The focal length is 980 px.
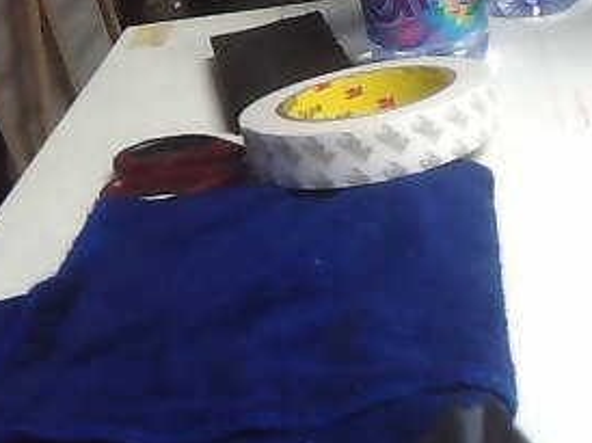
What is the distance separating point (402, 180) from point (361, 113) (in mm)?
35

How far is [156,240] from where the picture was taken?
1.374 ft

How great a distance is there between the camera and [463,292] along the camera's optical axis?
345 millimetres

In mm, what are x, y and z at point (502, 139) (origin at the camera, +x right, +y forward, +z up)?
(95, 447, 38)

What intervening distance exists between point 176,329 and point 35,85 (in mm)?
1920

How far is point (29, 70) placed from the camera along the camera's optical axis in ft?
7.11

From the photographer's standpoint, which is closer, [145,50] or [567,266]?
[567,266]

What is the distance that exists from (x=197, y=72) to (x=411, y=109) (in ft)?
0.75

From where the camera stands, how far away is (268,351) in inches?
13.64

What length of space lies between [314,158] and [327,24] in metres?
0.22

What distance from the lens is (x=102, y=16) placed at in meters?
2.59

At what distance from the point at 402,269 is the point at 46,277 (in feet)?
0.54

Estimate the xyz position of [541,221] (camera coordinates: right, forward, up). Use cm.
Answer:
(9.9, 38.8, 0.0)

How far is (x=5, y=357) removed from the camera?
14.63 inches

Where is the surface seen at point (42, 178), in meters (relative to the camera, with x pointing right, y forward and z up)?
(-0.127, 0.533, 0.023)

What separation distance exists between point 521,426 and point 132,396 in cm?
13.2

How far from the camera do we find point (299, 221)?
15.77 inches

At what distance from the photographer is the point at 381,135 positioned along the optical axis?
1.305 feet

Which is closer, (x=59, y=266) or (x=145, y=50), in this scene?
(x=59, y=266)

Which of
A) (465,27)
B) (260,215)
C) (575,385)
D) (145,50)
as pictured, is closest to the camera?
(575,385)

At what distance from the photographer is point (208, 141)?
487 mm

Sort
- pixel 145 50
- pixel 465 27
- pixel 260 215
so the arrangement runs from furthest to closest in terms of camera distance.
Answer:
1. pixel 145 50
2. pixel 465 27
3. pixel 260 215

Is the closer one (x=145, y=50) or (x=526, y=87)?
(x=526, y=87)
